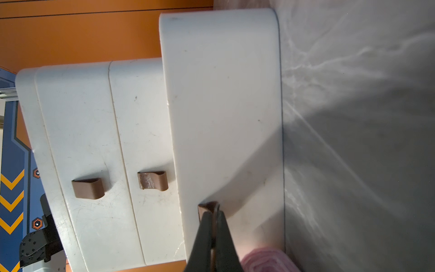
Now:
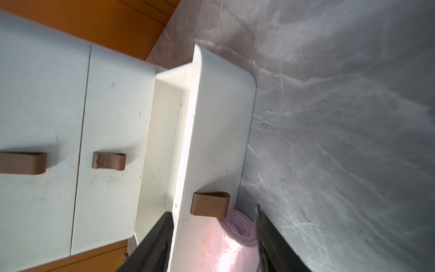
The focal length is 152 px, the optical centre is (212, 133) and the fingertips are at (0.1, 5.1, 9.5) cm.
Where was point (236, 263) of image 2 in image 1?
out of view
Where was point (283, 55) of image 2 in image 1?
out of view
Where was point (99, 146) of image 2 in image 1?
[141, 166]
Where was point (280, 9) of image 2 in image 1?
out of view
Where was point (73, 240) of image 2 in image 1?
[144, 254]
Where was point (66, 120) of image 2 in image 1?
[107, 145]
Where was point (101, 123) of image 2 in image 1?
[136, 143]
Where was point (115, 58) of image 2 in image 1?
[132, 68]
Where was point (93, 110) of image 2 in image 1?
[126, 131]
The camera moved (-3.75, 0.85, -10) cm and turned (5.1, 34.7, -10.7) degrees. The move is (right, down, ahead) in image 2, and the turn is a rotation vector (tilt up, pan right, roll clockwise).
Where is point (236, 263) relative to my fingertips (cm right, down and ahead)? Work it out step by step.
Match in image 1: out of view, so can't triangulate
Depth ≈ 13.1 cm
Right of the camera ≈ 2.1 cm
Down from the camera ≈ 10.5 cm
Offset = (right, down, depth) - fingertips = (2.1, 10.5, 13.1) - (0.1, 5.1, 9.5) = (2.0, 5.4, 3.6) cm
Between the fingers? no
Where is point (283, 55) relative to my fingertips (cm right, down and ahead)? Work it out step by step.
Match in image 1: out of view, so can't triangulate
Depth ≈ 14.9 cm
Right of the camera ≈ 7.0 cm
Down from the camera ≈ -7.1 cm
Offset = (right, down, depth) - fingertips = (7.0, -7.1, 14.9) - (0.1, 5.1, 9.5) = (6.9, -12.2, 5.4) cm
Between the fingers? no
